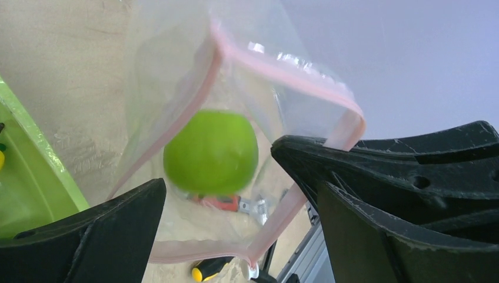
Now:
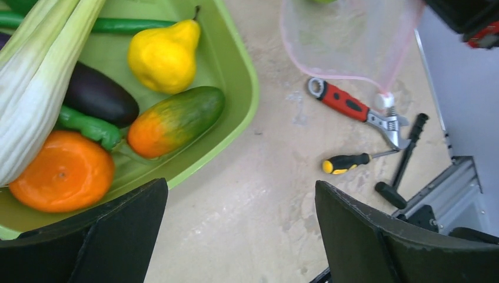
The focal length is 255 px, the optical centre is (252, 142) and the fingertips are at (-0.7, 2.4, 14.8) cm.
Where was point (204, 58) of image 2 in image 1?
[17, 175]
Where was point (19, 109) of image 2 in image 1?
out of view
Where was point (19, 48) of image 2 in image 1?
out of view
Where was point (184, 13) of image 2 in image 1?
out of view
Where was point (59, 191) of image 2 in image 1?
out of view
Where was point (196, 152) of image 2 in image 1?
out of view
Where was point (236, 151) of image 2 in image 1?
out of view
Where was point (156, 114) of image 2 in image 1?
out of view
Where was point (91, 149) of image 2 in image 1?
out of view
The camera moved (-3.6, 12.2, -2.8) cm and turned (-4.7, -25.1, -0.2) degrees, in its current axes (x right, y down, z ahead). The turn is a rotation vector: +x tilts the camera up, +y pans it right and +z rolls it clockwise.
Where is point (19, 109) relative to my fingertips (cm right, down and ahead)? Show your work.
In image 1: out of view, so can't triangulate
Depth by eye ~ 18.6 cm
Right of the camera ~ -17.3 cm
Down from the camera ~ -2.4 cm
From the fingertips = (right, down, depth) - fingertips = (-17.3, -2.4, 18.6) - (-0.7, 2.4, 14.8) = (-16.6, -4.8, 3.8) cm
Between the fingers? no
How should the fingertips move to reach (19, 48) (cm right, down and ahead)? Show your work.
In image 1: out of view, so can't triangulate
Depth by eye ~ 19.1 cm
Right of the camera ~ -17.7 cm
Down from the camera ~ -7.2 cm
From the fingertips = (right, down, depth) - fingertips = (-17.7, -7.2, 19.1) - (-0.7, 2.4, 14.8) = (-17.0, -9.6, 4.3) cm
Between the fingers? no
